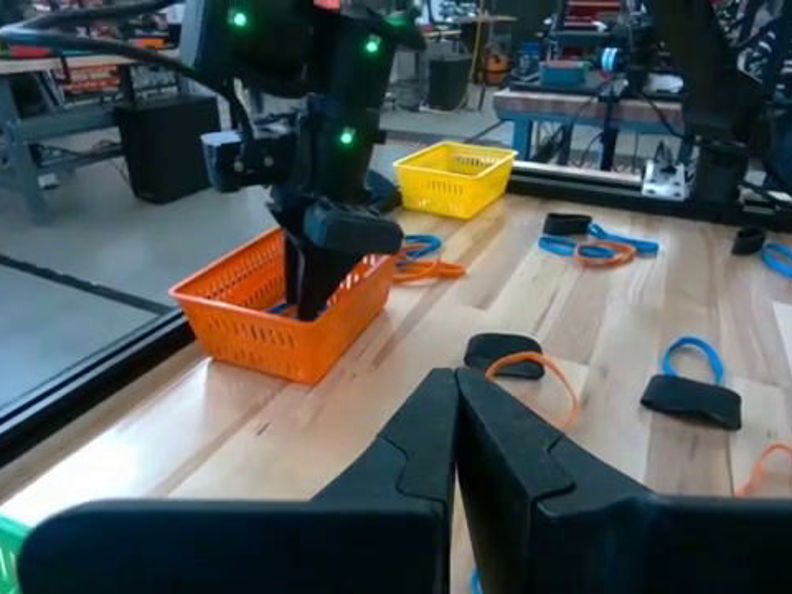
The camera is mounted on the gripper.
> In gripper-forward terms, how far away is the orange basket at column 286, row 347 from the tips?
20.9 centimetres along the approach axis.
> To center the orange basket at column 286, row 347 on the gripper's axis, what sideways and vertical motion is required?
The gripper should go 8.8 centimetres left and 8.6 centimetres down.
